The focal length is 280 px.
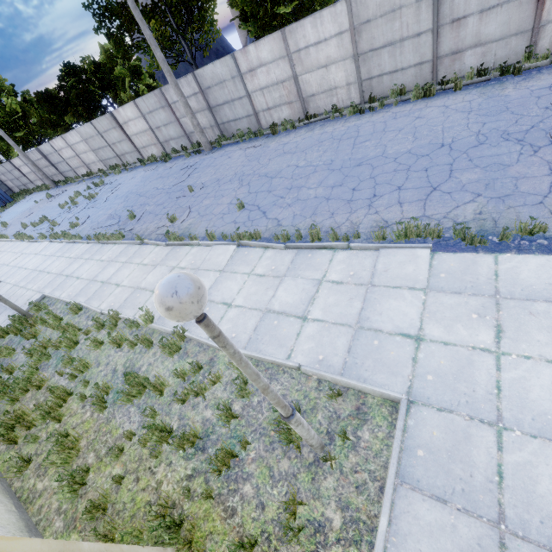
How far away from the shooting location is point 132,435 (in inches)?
198

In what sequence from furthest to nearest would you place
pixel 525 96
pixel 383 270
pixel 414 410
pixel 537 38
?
pixel 537 38
pixel 525 96
pixel 383 270
pixel 414 410

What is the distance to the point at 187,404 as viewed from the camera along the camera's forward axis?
201 inches

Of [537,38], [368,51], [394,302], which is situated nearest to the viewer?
[394,302]

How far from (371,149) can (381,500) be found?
9.51m

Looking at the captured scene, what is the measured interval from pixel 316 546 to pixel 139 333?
5813mm

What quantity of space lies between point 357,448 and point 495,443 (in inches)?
62.3

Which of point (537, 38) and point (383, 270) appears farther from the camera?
point (537, 38)

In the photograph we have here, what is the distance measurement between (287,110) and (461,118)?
342 inches

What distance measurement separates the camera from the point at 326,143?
11.2 m

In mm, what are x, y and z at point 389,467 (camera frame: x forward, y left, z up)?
(3320, -1364, -2298)

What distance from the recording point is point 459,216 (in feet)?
19.2

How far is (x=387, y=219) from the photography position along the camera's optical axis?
663cm

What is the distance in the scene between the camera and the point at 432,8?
9.73m

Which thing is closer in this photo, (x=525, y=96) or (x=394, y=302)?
(x=394, y=302)

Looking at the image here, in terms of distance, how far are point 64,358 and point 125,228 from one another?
715 centimetres

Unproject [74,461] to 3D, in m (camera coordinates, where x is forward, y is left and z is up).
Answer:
(5.14, 3.75, -3.46)

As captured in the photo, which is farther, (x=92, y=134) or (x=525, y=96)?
(x=92, y=134)

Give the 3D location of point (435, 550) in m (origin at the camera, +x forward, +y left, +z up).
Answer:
(2.83, -1.63, -2.82)

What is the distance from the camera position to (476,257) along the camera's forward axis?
5027mm

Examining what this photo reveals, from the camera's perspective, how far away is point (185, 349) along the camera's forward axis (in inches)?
240

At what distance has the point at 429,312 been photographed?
462cm

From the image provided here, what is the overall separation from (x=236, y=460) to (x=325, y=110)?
14507 millimetres
